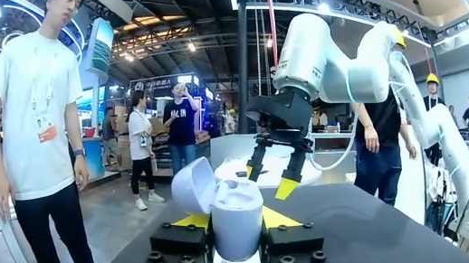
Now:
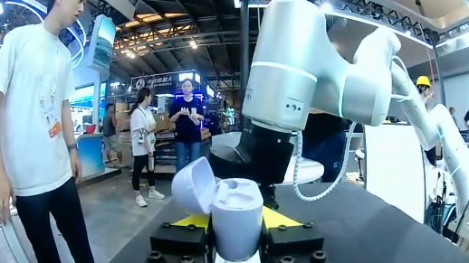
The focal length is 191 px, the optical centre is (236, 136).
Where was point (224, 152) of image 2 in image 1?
moved
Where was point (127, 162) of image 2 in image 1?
[126, 165]
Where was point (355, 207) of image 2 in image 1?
[354, 207]
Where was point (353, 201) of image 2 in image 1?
[352, 201]
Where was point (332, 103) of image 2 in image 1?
moved
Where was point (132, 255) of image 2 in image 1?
[130, 257]
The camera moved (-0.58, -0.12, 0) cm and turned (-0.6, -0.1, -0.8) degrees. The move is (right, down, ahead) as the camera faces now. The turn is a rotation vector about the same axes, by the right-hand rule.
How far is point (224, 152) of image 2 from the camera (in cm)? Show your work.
Match in image 1: it moved, so can't triangulate
Depth ≈ 27.5 cm
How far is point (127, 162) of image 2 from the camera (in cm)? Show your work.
Match in image 1: (126, 165)
Lens distortion: too large to triangulate
Depth ≈ 339.6 cm
